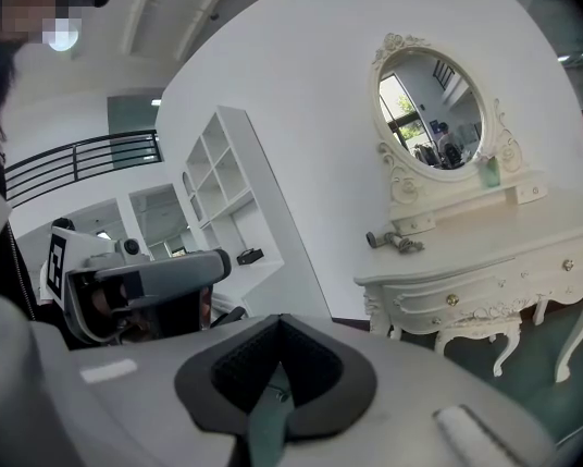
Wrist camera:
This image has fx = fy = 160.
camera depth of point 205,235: 1588 millimetres
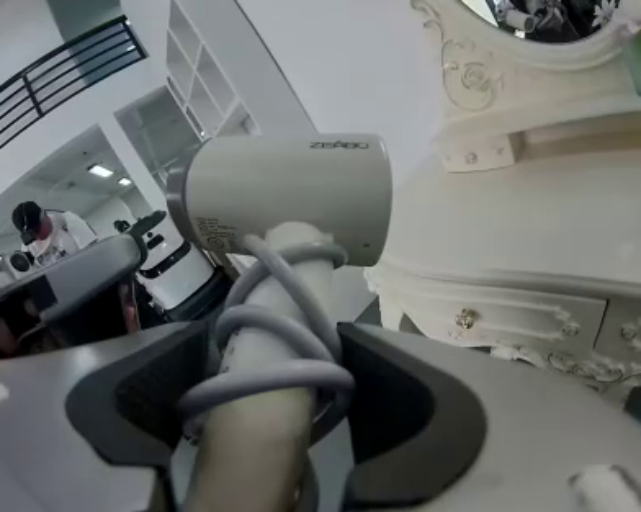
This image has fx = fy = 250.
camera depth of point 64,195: 2543 millimetres
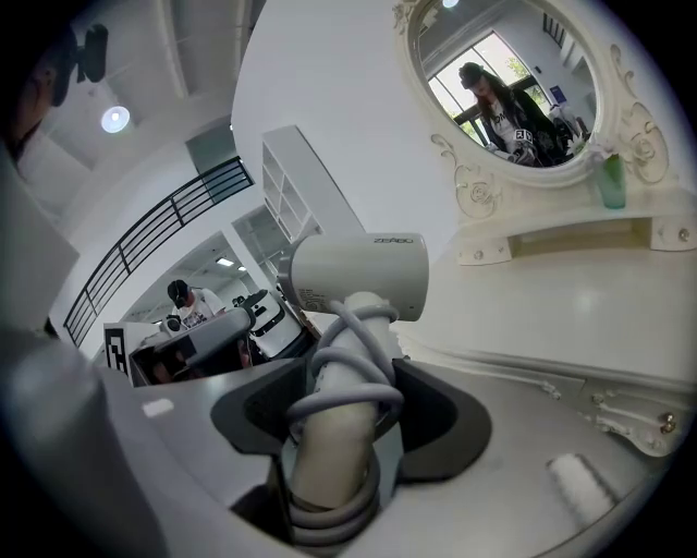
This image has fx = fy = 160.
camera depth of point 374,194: 805 millimetres
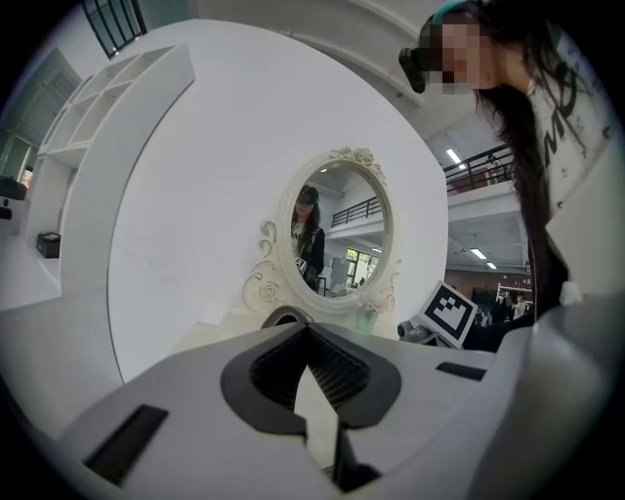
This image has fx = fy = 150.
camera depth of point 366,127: 654 millimetres
